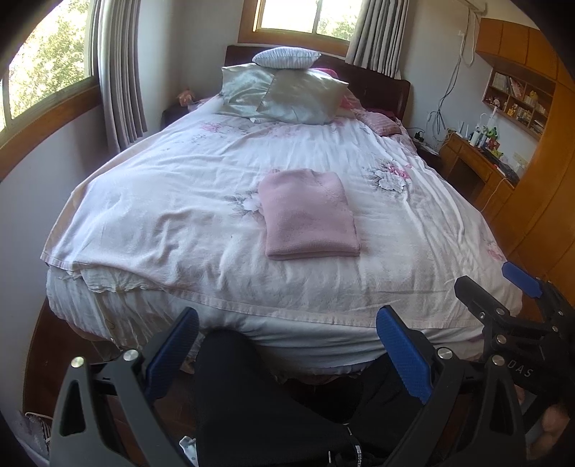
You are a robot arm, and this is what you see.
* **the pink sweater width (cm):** 21
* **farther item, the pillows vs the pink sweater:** pillows
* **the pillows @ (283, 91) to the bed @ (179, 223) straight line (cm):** 99
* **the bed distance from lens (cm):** 45
